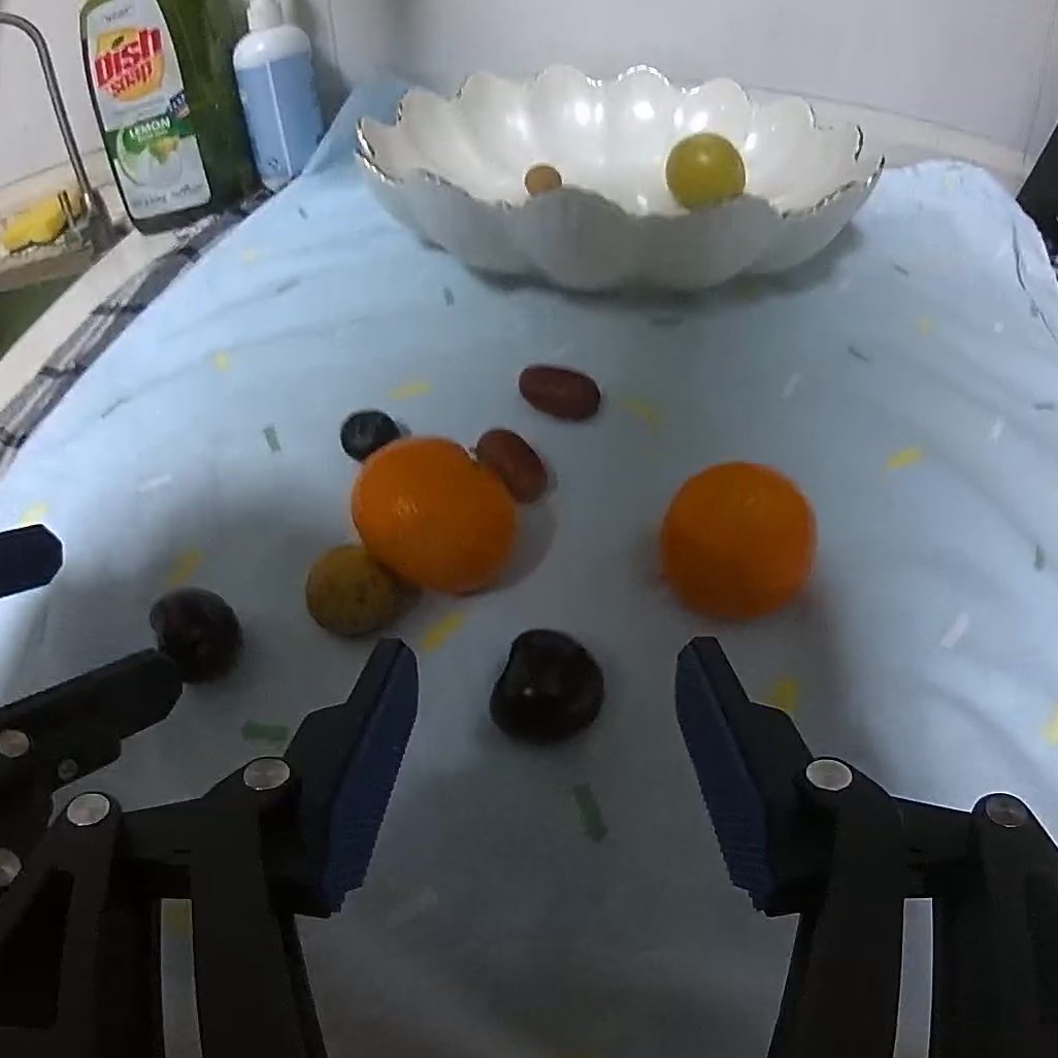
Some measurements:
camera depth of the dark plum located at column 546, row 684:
15 centimeters
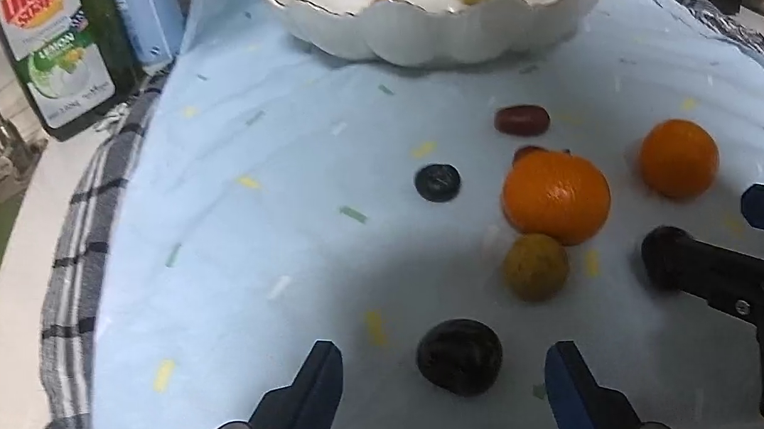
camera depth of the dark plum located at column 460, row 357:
14 centimeters
